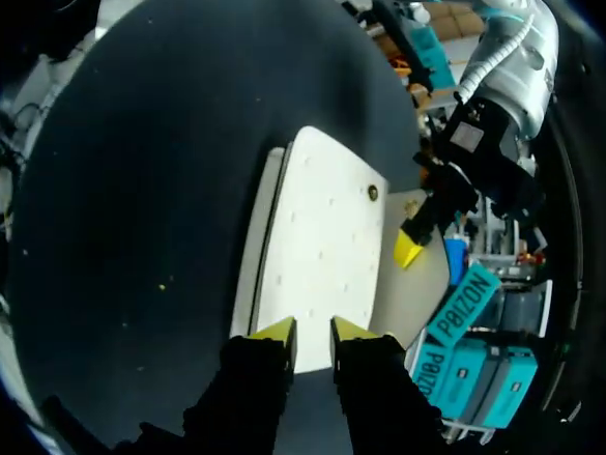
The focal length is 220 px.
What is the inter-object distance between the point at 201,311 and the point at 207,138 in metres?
0.144

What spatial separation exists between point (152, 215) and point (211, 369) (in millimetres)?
142

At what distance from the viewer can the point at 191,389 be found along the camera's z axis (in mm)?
139

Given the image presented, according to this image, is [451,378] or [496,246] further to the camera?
[496,246]

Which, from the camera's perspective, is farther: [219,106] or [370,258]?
[370,258]

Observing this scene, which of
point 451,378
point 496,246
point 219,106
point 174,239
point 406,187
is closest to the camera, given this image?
point 174,239

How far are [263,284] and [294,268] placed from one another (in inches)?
1.05

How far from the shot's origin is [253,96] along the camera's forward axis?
192mm

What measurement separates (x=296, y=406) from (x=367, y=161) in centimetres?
39.2

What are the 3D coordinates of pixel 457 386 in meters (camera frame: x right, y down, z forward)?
(0.658, 0.681, 0.581)

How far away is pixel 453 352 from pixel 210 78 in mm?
1094

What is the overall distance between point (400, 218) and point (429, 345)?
0.846 m

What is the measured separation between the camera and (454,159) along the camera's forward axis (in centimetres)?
15.6

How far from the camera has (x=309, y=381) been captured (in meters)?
0.247

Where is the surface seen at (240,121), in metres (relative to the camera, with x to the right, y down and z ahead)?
(-0.059, -0.099, 0.184)

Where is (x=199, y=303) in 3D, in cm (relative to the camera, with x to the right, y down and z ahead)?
(-8.5, 6.0, 15.8)

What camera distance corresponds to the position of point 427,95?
8.341ft

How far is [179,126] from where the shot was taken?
14.4cm

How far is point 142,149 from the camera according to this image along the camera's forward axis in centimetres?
12.5

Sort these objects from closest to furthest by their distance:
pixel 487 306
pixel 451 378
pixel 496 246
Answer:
pixel 451 378 → pixel 487 306 → pixel 496 246

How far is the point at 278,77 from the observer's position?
0.212m

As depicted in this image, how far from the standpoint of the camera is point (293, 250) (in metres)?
0.153

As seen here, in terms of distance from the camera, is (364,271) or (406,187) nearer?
(364,271)
